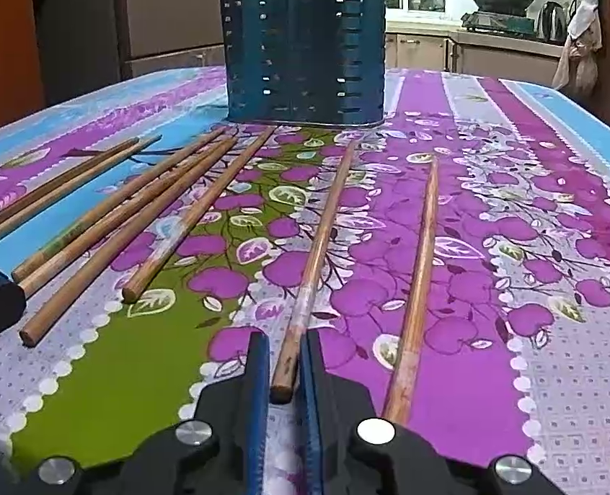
### Quick one: how much further out is point (492, 68) than point (81, 375)? In centimetres, please. Roughly is fine.
139

### I want to know how far point (402, 240) is from the camera. In centimetres, please. Roughly is fine.
20

### From where this photo was taken, how far away is point (63, 148)? In centimetres, please. Roughly is fine.
36

### How much distance separates the camera from point (11, 341)? In centimetres, please. Roughly is fine.
14

### Tell me the distance from the viewpoint to point (158, 49). In centimetres, please. Roughly is fine.
100

### Need depth of point (536, 165) from the camera. In centimetres, please. Roughly is fine.
29

